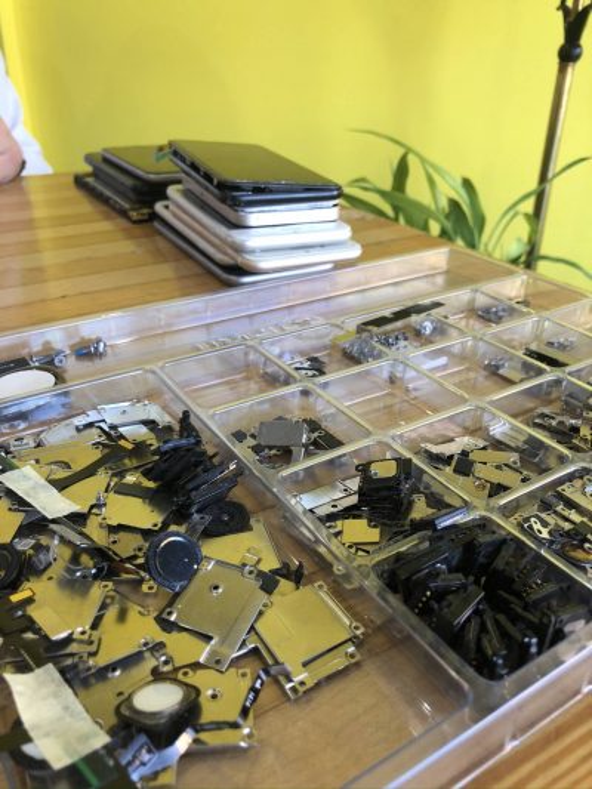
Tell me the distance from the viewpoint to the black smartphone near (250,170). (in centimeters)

59.2 cm

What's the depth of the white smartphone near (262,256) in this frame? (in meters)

0.582 m

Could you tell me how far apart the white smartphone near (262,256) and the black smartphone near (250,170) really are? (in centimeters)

5.1 cm

